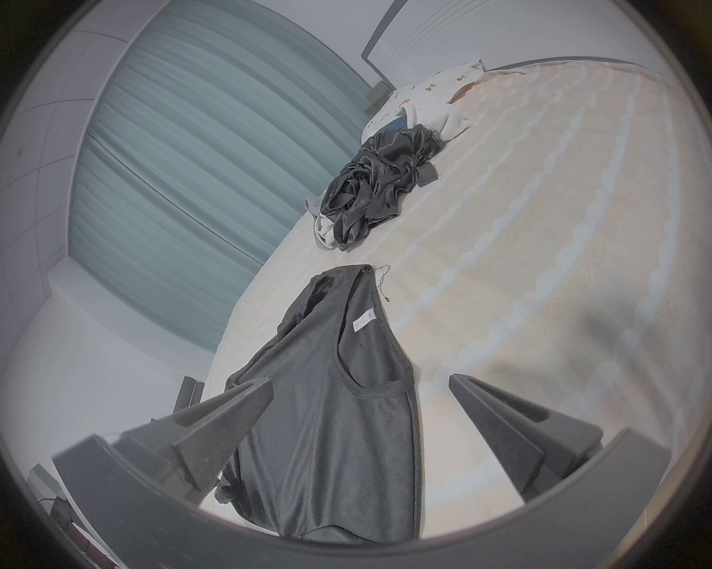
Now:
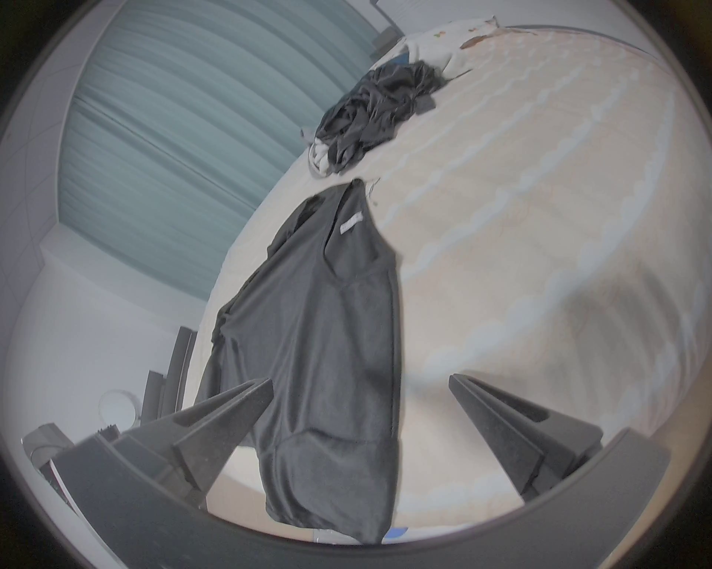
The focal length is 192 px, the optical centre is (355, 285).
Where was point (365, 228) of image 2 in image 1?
[379, 331]
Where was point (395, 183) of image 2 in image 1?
[406, 276]
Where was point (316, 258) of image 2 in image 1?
[330, 355]
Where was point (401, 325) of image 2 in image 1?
[421, 445]
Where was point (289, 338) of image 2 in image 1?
[307, 434]
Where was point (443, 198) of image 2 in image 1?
[458, 306]
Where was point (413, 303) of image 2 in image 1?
[432, 425]
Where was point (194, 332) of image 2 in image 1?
[199, 383]
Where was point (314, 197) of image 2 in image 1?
[322, 277]
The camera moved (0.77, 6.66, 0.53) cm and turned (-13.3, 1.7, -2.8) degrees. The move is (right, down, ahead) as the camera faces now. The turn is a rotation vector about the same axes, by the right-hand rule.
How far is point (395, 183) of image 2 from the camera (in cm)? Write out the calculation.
Same point in image 1: (406, 276)
Lens distortion: too large to triangulate
Estimated depth ≈ 22.1 cm
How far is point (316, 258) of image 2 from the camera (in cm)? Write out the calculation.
Same point in image 1: (330, 355)
Lens distortion: small
With the camera's turn undone = (330, 355) rotated by (13.3, -1.7, 2.8) degrees = (323, 307)
Disparity in y = 307 − 258 = 49 px
Pixels from centre = 307 − 285 = 22 px
Depth = (focal length × move down − pixels from centre × move ahead) ÷ disparity = (192 × 6.66 − 22 × 0.53) ÷ 49 = (1278.72 − 11.66) ÷ 49 = 1267.06 ÷ 49 = 25.9 cm
